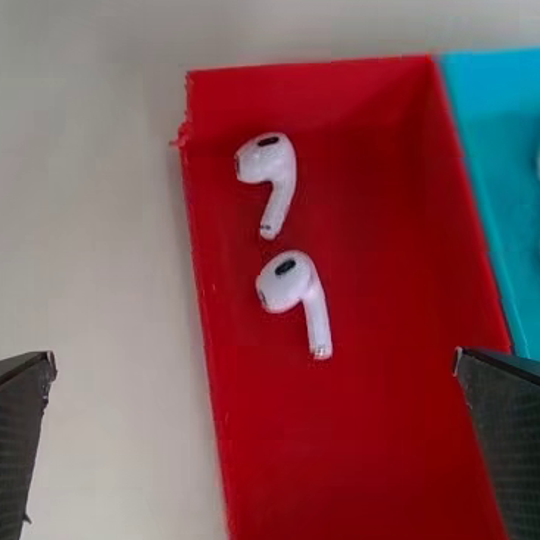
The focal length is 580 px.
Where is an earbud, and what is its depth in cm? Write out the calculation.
Position in the image: (268, 156)
Edges: (262, 135), (276, 236)
Span in pixels = sqrt((276 - 262)**2 + (236 - 135)**2) = 102 px
Real span ~ 3.4 cm
Distance = focal length * real span / span in pixels = 580 * 3.4 / 102 = 19.3 cm
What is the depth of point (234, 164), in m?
0.203
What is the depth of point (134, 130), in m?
0.206
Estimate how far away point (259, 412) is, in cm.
18.2
